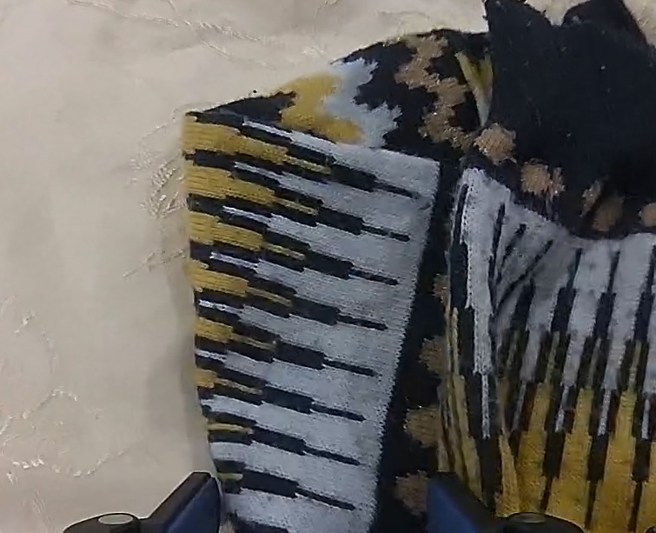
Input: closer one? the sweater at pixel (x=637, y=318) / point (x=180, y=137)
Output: Looks like the sweater at pixel (x=637, y=318).
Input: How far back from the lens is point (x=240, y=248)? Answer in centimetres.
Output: 17.1 cm, roughly.
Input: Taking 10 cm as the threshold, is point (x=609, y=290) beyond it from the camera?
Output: yes
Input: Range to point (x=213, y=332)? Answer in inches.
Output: It's roughly 6.5 in from the lens.
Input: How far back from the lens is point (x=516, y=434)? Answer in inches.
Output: Maybe 5.8 in.
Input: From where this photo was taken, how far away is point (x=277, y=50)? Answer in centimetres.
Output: The camera is 21.5 cm from point (x=277, y=50).
